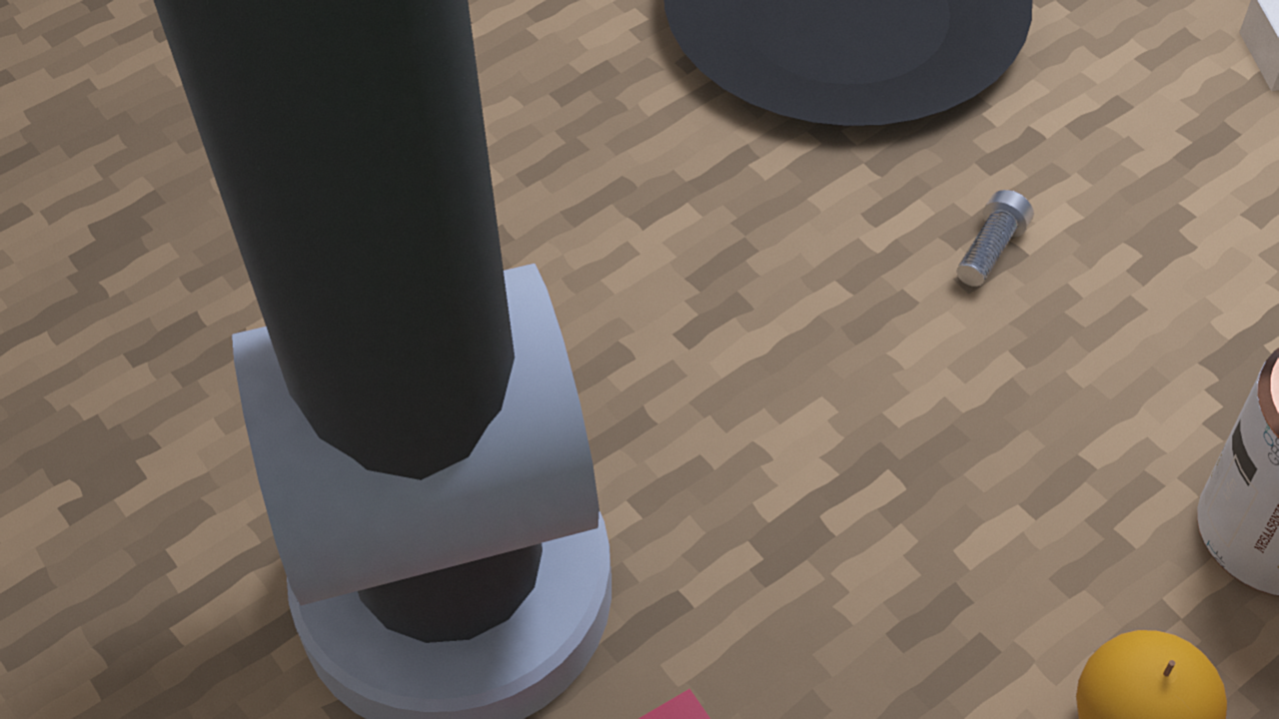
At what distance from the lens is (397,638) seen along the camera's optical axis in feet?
2.333

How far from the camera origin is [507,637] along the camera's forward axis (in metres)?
0.710

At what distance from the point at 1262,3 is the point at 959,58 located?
17.3cm

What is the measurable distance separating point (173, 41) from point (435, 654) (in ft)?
1.113

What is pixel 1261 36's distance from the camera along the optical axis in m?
0.943

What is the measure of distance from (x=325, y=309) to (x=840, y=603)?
0.333 m

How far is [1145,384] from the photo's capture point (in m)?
0.823

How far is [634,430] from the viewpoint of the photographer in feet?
2.670

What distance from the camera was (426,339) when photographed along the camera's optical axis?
53.5 cm

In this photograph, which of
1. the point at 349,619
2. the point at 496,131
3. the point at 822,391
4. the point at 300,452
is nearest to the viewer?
the point at 300,452

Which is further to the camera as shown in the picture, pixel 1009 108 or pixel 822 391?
pixel 1009 108

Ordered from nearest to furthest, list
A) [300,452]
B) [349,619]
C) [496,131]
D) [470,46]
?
[470,46]
[300,452]
[349,619]
[496,131]

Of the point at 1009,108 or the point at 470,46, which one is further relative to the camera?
the point at 1009,108

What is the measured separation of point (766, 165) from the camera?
3.006 ft

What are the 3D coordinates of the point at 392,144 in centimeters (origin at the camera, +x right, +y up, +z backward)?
(-6.9, 6.0, -45.8)

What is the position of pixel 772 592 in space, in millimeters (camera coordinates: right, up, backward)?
(61, -107, -759)

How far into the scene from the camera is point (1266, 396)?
68.7 centimetres

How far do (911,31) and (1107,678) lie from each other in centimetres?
43.8

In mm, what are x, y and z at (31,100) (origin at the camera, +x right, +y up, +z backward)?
(-353, 151, -959)

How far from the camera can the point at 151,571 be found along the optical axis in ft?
2.537

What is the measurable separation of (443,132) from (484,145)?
37mm

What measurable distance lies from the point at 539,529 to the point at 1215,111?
0.515 metres

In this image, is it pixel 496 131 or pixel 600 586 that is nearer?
pixel 600 586
